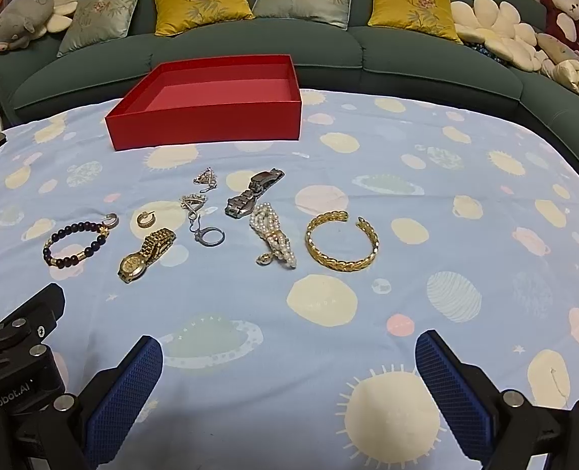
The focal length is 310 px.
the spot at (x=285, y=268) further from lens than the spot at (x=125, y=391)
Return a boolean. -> true
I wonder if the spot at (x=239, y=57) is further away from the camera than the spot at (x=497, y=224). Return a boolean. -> true
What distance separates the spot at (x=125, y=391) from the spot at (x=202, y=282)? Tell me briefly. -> Straight line: 0.145 m.
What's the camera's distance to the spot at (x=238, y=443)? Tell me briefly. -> 0.142 m from the camera.
